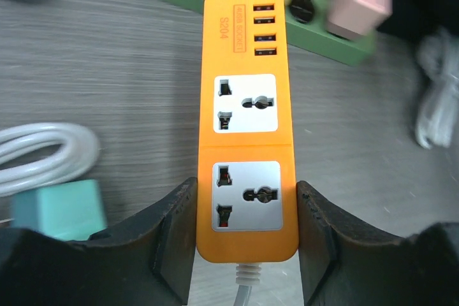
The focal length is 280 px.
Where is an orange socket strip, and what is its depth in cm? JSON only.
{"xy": [247, 207], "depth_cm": 13.3}
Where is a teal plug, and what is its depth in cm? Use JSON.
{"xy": [58, 210], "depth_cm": 16.7}
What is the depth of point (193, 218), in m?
0.131
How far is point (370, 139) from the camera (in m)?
0.308
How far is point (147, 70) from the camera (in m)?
0.238
